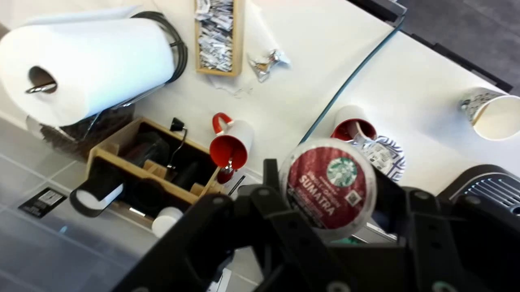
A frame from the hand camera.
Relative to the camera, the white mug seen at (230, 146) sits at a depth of 71.0 centimetres.
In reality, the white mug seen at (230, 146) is 8.5 centimetres wide.
